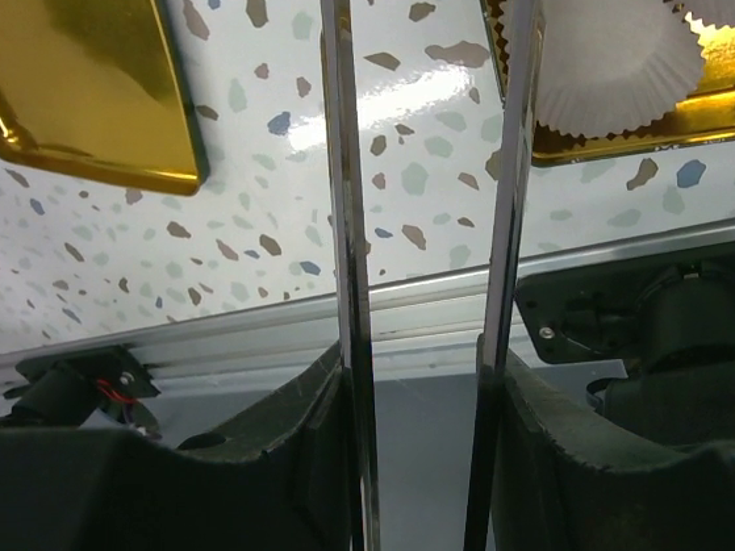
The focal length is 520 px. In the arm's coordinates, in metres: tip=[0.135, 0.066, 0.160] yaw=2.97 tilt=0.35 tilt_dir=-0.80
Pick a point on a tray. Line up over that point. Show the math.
Tray: at (94, 103)
Spot straight below the gripper: (509, 134)
Error right in the image ≈ -0.266 m
Error up in the image ≈ -0.010 m, after correcting for the viewing angle (in raw pixels, the point is above the landing spot)
Image right, in the arm's axes = (cos(yaw), sin(yaw)) = (cos(2.97), sin(2.97)) = (-0.985, 0.171)
Image up, in the arm's axes = (-sin(yaw), cos(yaw)) = (-0.171, -0.985)
Move = error right × image right + error up × image up = -0.266 × (-0.985, 0.171) + (-0.010) × (-0.171, -0.985) = (0.264, -0.036) m
Goal = tip + move = (0.135, 0.066) + (0.264, -0.036) = (0.399, 0.030) m
Length of the move = √(0.264² + (-0.036)²) = 0.266 m
Lined up to begin with (within 0.02 m)? 0.266 ≥ 0.02, so no
